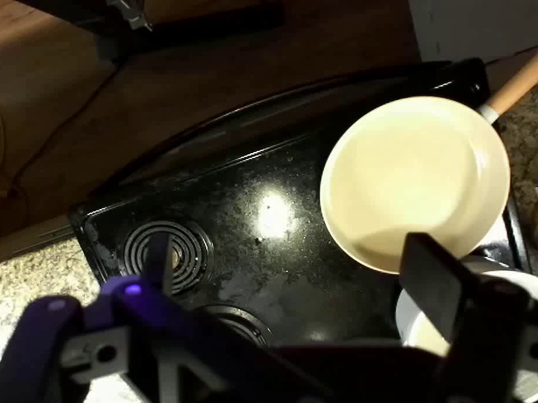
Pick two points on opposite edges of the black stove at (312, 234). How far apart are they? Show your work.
Physical span ≈ 42.3 cm
Opposite edges: (272, 131), (353, 339)
Span in pixels = sqrt((353 - 272)^2 + (339 - 131)^2) = 223 px
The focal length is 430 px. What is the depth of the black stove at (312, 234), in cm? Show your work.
Distance = focal length * physical span / span in pixels = 430 * 42.3 / 223 = 81.6 cm
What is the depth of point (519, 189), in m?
0.759
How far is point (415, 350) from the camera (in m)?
0.096
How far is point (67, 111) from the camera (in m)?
1.624
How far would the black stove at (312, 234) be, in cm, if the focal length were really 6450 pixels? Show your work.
Distance = focal length * physical span / span in pixels = 6450 * 42.3 / 223 = 1223.5 cm
